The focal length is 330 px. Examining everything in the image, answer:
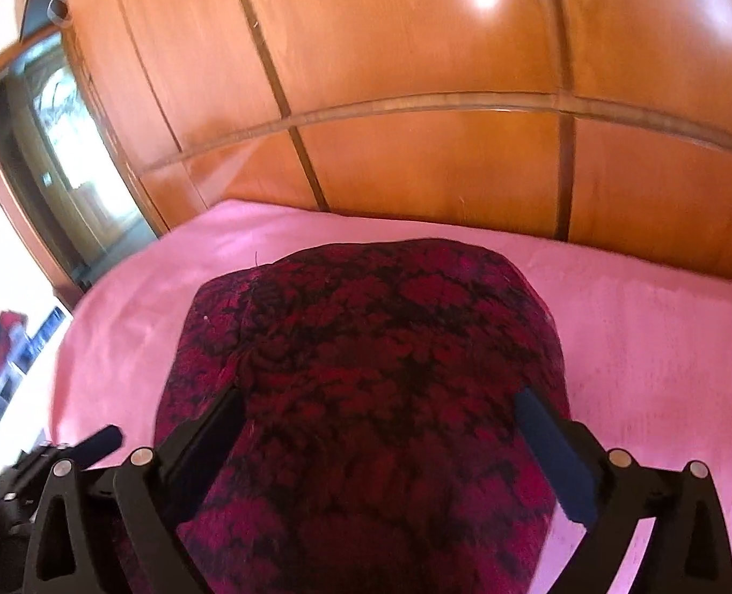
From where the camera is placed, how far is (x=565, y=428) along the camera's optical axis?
8.0 centimetres

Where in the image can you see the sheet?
(674, 356)

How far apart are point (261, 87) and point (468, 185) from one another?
359 mm

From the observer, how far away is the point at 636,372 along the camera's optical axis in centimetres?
18.1

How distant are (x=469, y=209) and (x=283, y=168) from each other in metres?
0.33

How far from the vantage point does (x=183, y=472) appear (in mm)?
71

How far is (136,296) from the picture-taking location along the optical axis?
0.51m

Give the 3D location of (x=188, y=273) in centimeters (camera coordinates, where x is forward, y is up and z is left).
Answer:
(50.1, 4.0, 29.7)

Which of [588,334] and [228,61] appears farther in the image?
[228,61]

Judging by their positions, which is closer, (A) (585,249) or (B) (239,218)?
(A) (585,249)

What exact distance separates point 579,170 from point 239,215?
0.56m

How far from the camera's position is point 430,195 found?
0.45m

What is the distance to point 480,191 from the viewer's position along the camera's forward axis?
0.40 meters

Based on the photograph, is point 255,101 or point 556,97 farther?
point 255,101

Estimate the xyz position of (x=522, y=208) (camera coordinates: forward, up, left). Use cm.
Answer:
(38.7, 11.5, -20.0)

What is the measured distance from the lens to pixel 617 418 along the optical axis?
0.17m

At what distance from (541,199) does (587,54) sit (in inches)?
7.70

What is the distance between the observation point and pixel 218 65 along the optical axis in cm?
43.5
